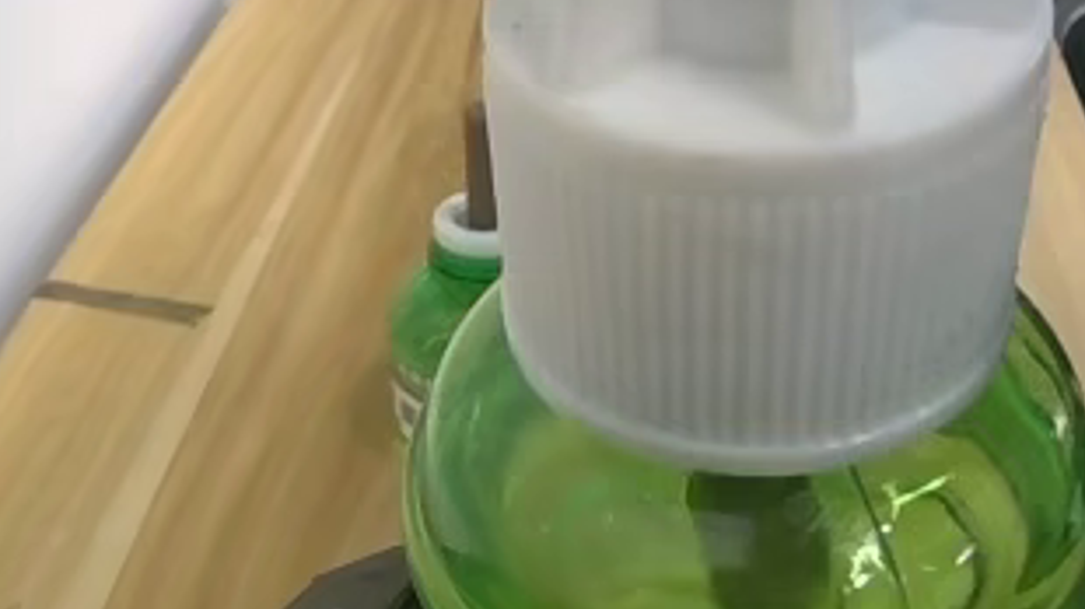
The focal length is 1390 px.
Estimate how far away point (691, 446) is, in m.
0.066
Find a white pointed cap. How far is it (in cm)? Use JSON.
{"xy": [771, 5], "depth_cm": 5.7}
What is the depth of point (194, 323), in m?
0.335
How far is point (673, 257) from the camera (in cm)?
6.0
